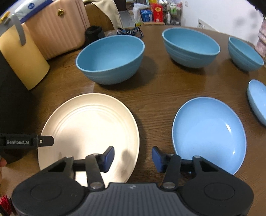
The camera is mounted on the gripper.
* **the pink ribbed case @ (x=56, y=28) depth beyond the blue plate @ (x=209, y=134):** 90 mm
* **depth reading for pixel (x=134, y=181):** 178 mm
* **depth margin pixel (x=112, y=45) over pixel (x=111, y=75):** 65 mm
